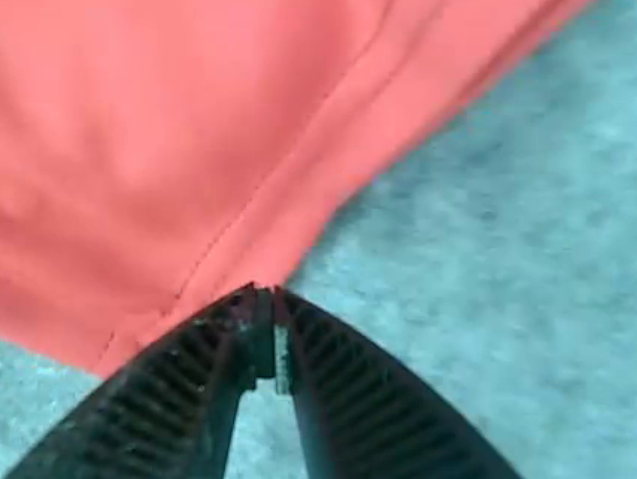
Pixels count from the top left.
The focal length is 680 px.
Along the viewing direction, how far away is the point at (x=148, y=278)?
5.8 inches
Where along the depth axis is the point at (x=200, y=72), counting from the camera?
5.2 inches
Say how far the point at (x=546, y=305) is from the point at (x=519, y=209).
1.0 inches
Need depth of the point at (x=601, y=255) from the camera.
6.2 inches
